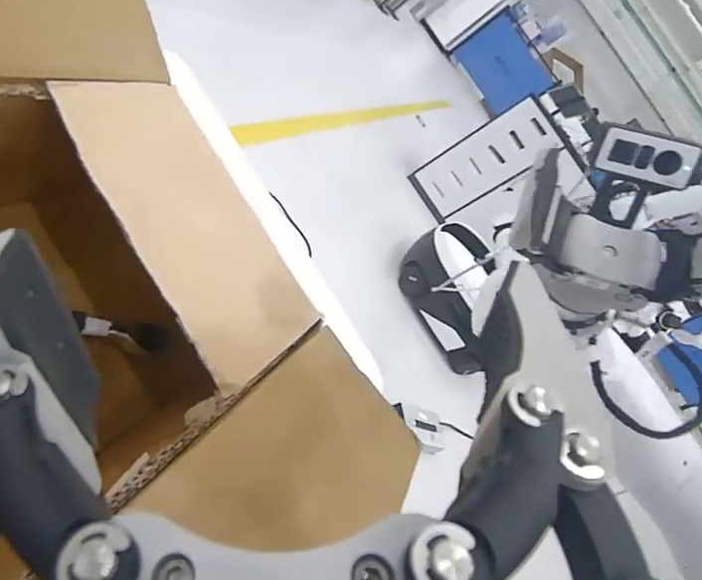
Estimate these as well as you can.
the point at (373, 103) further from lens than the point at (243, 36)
yes
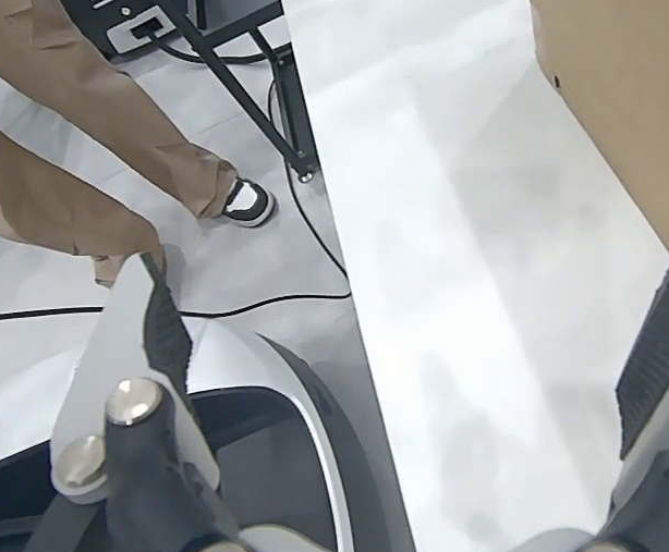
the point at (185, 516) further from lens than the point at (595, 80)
no
